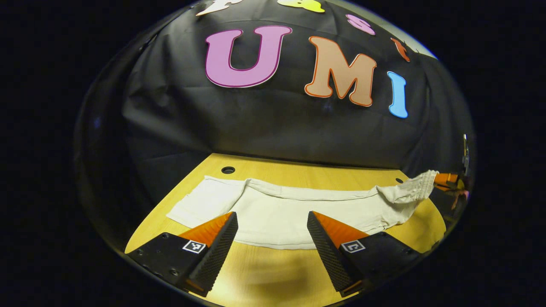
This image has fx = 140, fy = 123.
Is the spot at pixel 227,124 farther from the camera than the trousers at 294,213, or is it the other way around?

I'd go with the spot at pixel 227,124.

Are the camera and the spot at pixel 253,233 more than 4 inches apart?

Yes

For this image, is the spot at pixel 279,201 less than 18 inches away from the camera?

Yes

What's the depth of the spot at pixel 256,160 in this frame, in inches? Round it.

Around 22 inches.

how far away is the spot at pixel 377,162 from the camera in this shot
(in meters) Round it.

Somewhere near 0.51 meters.

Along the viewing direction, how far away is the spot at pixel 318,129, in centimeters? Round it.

46 centimeters, roughly.

